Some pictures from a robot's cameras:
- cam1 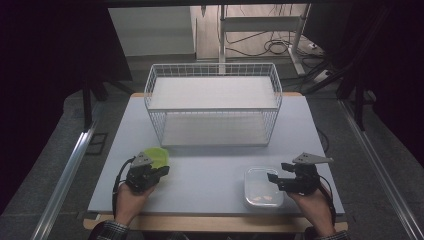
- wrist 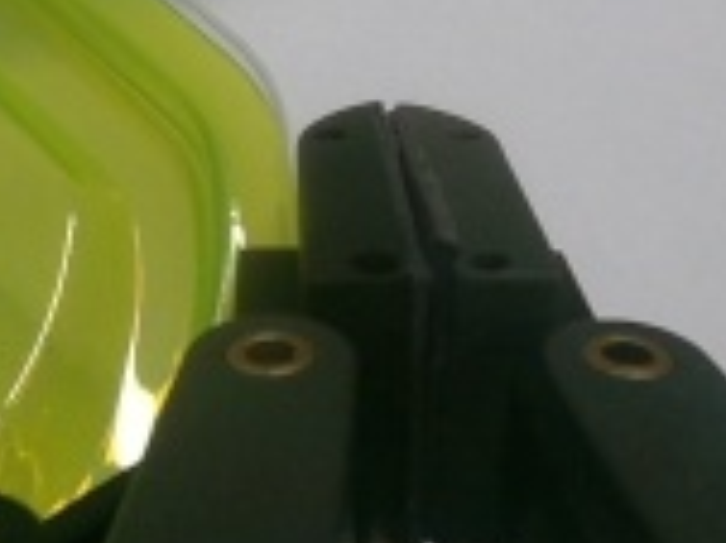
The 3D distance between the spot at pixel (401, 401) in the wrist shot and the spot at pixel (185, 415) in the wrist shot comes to 2.2 cm.
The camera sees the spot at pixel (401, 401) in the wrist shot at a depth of 8.6 cm.
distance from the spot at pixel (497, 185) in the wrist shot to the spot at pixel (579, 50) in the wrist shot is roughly 11.0 cm
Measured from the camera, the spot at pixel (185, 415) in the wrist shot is 7.1 cm away.
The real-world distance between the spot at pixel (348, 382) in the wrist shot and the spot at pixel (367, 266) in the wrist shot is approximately 1.7 cm.
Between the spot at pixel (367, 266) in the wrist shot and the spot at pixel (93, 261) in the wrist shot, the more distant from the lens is the spot at pixel (93, 261) in the wrist shot.
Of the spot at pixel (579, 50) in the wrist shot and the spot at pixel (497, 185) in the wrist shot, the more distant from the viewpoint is the spot at pixel (579, 50) in the wrist shot.
